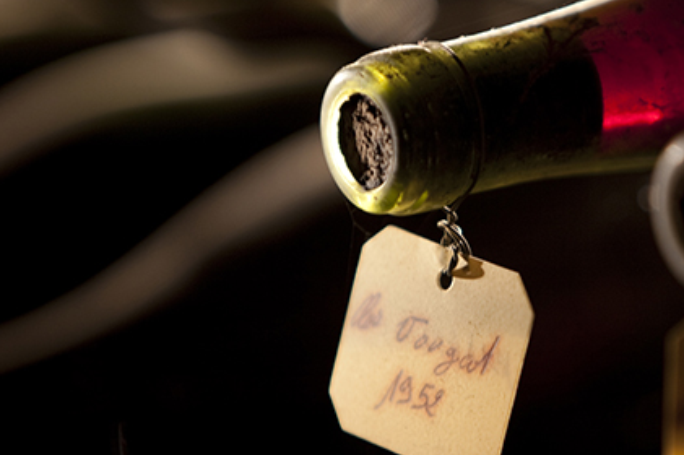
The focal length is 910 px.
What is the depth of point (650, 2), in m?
0.20
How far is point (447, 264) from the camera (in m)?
0.20
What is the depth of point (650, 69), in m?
0.19
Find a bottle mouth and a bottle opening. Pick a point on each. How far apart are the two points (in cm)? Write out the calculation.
Bottle mouth: pixel (402, 130), depth ≈ 14.9 cm
Bottle opening: pixel (366, 140), depth ≈ 16.5 cm
Offset in the image plane ≈ 0.7 cm
Depth offset = 16.5 - 14.9 = 1.6 cm
Straight-line distance = √(offset in the image plane² + depth offset²) = √(0.7² + 1.6²) = 1.7 cm
